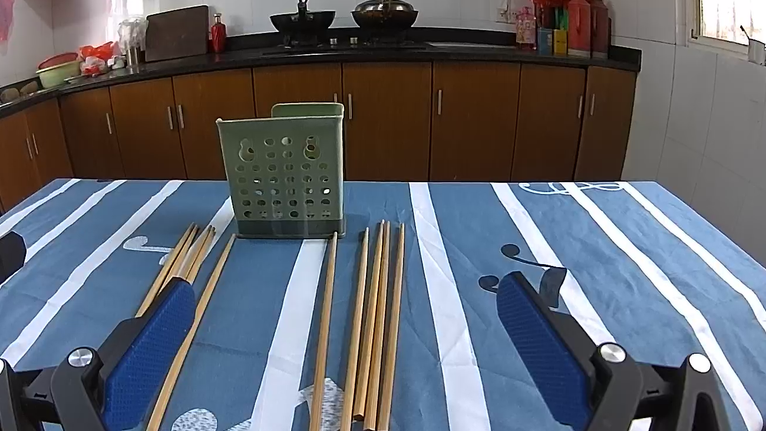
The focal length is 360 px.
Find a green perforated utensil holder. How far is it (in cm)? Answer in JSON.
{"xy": [283, 161], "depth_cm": 37.9}
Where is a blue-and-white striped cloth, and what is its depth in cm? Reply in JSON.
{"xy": [637, 292], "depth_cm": 27.5}
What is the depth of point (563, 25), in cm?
168.0
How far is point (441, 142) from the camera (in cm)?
157.9
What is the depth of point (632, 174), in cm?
152.4
